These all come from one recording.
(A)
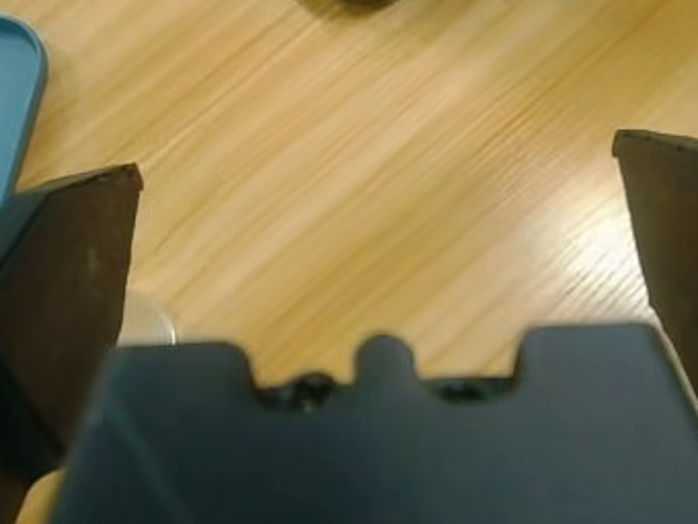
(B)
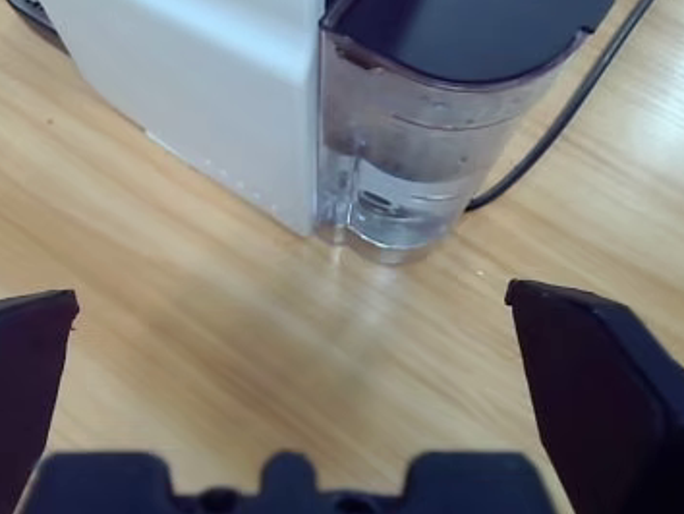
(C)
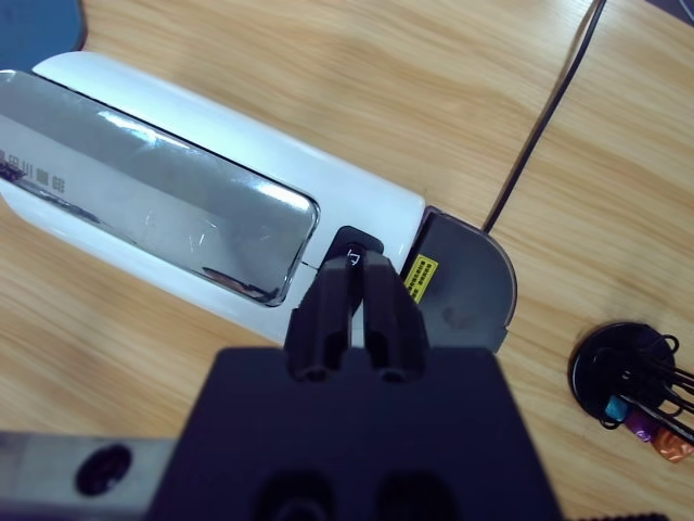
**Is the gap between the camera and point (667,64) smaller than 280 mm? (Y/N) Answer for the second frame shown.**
N.

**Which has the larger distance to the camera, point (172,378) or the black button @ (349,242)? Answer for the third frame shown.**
Point (172,378).

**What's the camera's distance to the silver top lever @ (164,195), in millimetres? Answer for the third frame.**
131 mm.

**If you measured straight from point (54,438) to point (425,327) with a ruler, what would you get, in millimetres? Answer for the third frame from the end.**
242 mm.

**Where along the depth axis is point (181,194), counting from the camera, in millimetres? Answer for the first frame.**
345 mm.

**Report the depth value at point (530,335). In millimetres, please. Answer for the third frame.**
345 mm.

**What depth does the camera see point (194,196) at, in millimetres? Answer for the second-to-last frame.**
349 mm.

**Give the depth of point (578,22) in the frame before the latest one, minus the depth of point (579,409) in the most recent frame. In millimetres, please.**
-158 mm.

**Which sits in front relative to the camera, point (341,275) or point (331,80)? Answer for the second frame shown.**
Point (331,80).

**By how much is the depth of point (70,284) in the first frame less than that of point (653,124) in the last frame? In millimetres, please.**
219 mm.

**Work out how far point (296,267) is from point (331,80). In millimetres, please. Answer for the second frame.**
149 mm.

